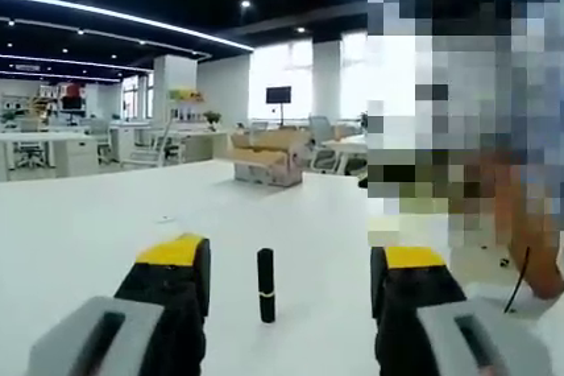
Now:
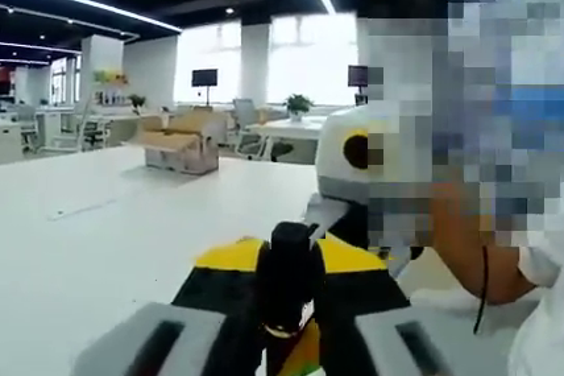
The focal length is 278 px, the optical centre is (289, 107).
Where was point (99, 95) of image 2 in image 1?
[174, 112]
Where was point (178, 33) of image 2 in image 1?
[250, 52]
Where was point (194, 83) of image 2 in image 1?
[268, 100]
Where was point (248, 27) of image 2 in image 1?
[319, 44]
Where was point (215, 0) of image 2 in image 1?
[285, 20]
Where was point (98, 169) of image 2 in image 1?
[190, 181]
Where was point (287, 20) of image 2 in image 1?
[357, 37]
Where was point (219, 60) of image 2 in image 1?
[292, 77]
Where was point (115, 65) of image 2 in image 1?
[189, 83]
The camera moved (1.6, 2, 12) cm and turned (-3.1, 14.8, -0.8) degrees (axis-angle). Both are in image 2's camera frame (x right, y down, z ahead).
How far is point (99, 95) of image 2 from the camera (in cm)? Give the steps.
Match in image 1: (174, 112)
Lens distortion: too large to triangulate
Estimated depth ~ 434.6 cm
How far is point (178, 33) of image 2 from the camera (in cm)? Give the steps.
Match in image 1: (250, 52)
Lens distortion: too large to triangulate
Estimated depth ~ 661.5 cm
